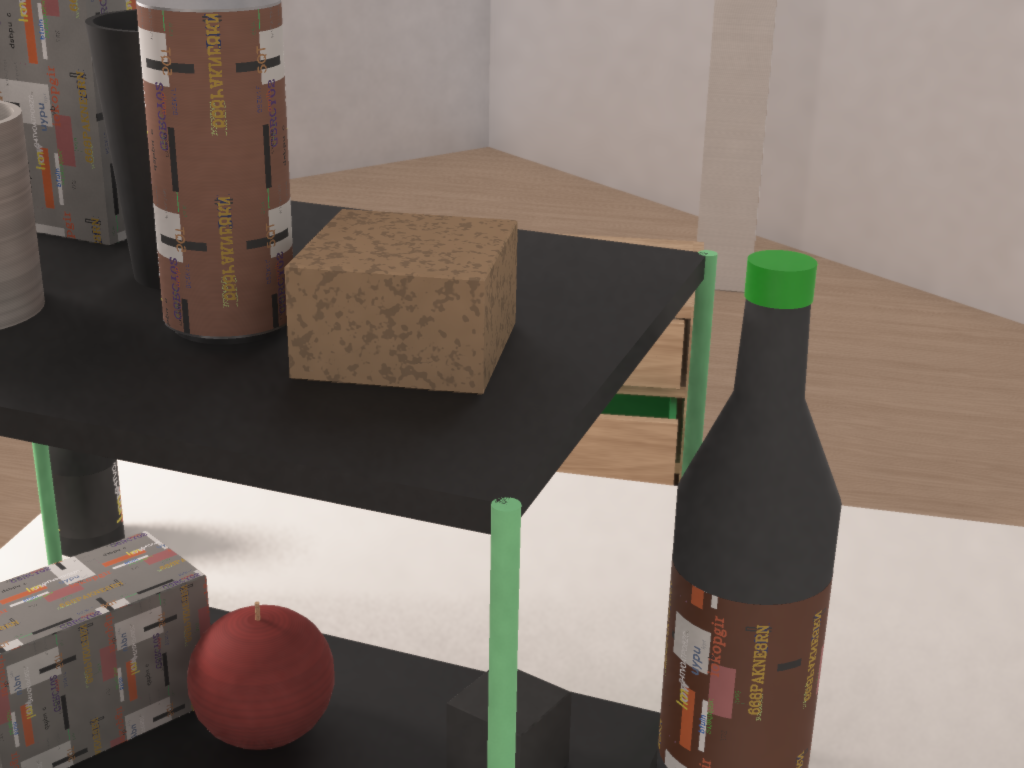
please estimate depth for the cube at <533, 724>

Close to 69.2 cm.

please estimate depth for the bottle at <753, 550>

Close to 61.7 cm.

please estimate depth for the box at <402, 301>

Close to 49.8 cm.

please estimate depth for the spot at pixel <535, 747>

Close to 70.0 cm.

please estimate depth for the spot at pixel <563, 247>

Close to 67.4 cm.

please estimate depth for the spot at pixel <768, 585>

Close to 62.3 cm.

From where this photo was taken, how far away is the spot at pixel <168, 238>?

I'd say 53.4 cm.

